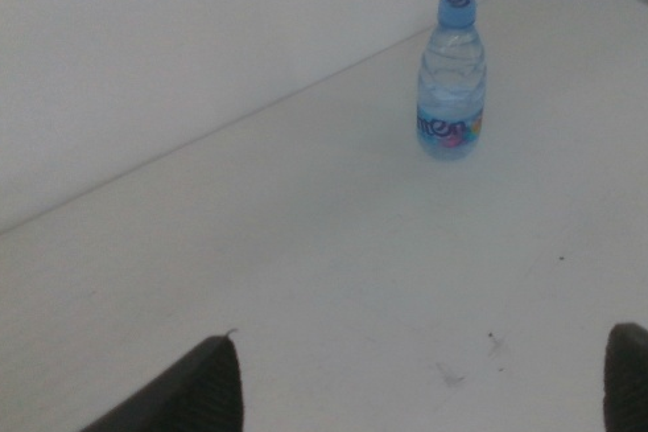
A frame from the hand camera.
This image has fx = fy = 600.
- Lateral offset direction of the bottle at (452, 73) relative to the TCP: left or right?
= right
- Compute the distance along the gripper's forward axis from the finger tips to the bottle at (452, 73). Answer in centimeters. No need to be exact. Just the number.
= 44
